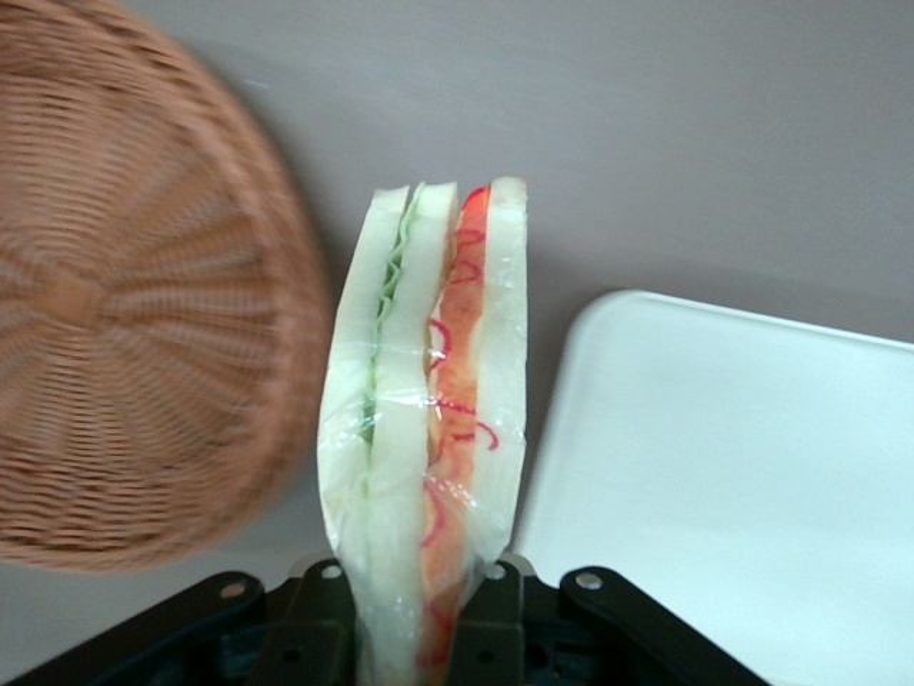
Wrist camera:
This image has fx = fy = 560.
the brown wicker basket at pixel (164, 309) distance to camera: 298 mm.
